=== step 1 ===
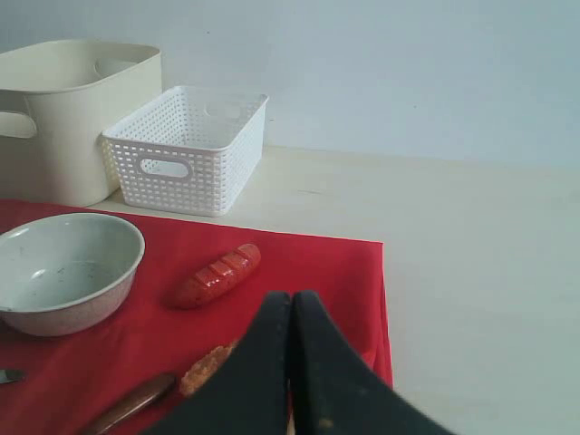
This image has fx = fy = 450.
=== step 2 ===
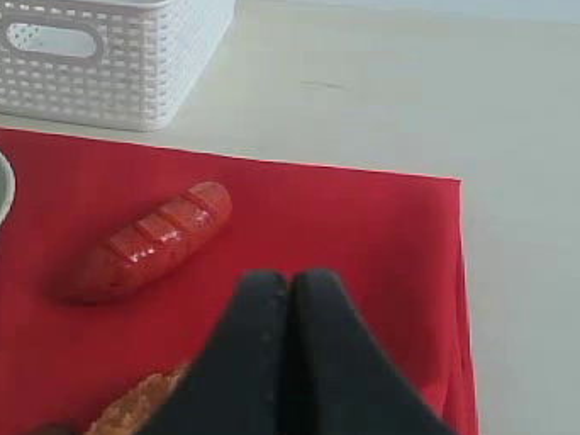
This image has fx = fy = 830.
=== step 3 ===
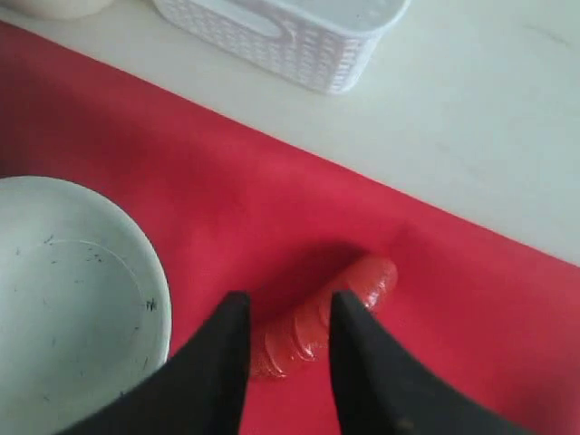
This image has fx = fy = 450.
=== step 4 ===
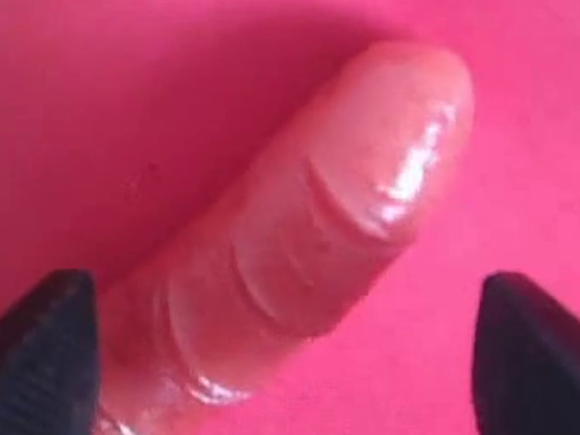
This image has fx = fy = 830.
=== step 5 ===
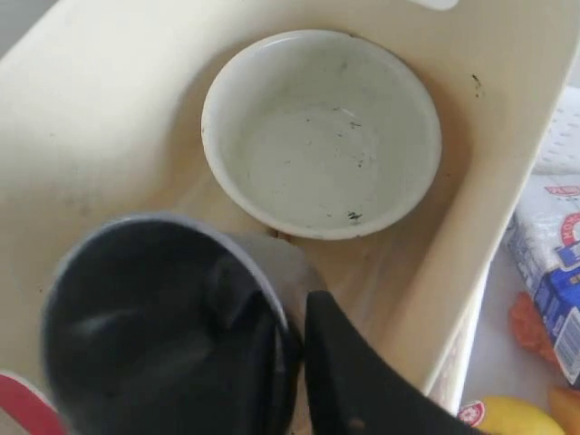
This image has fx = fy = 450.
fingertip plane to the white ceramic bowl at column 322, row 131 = 18.7 cm.
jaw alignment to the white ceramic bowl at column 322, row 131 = 2.3 cm right; 1.4 cm up.
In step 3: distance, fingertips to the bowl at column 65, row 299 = 16.6 cm.
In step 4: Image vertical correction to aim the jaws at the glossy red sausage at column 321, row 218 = Up.
